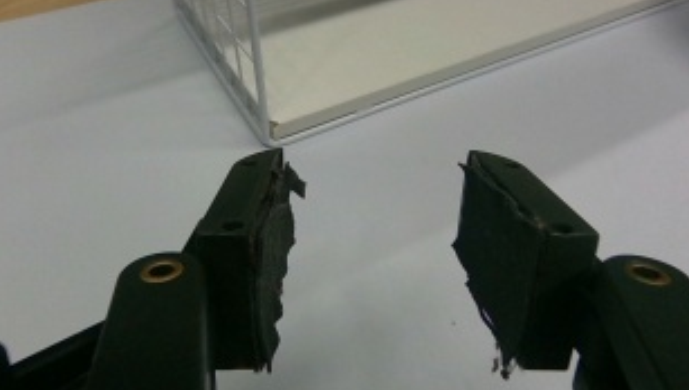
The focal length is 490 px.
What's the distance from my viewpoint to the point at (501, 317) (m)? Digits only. 0.089
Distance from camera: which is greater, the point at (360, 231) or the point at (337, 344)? point at (360, 231)
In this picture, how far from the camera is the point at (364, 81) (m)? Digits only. 0.264
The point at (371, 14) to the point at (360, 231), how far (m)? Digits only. 0.164
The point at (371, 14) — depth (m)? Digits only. 0.309
